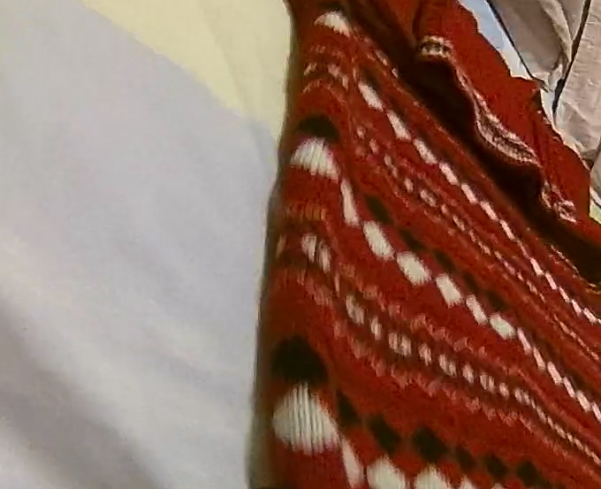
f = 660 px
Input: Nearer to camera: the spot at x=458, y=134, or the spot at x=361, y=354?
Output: the spot at x=361, y=354
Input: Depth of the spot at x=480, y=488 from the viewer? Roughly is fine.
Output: 23 cm
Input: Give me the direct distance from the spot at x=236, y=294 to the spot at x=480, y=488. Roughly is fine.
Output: 12 cm
